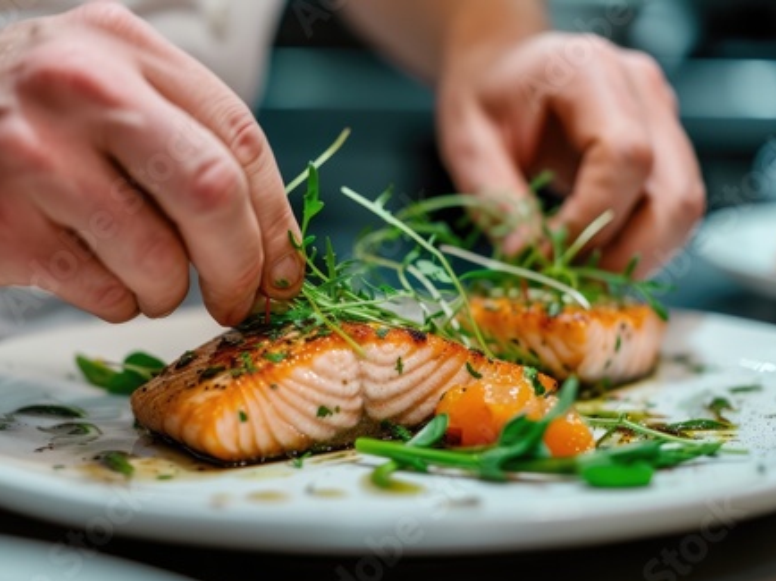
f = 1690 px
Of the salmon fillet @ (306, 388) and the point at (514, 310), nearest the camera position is the salmon fillet @ (306, 388).
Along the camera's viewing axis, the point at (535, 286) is 0.642 metres out.
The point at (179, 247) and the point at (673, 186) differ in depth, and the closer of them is the point at (179, 247).
